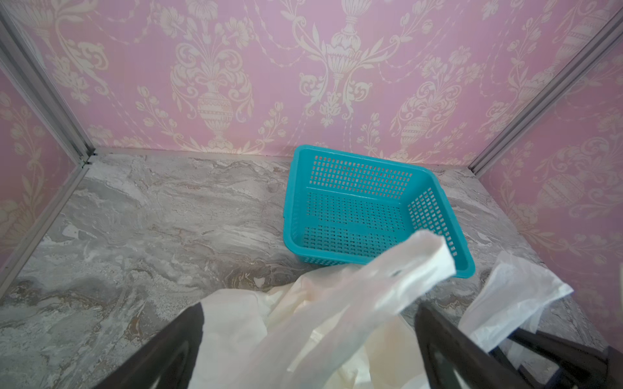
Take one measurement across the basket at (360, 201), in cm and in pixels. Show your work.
True size ≈ 36.6 cm
Edges: (285, 200), (461, 229)
Size in the image = √((461 - 285)² + (229 - 200)²) = 178 px
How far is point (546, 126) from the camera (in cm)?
63.3
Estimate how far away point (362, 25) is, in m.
0.45
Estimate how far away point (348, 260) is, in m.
0.36
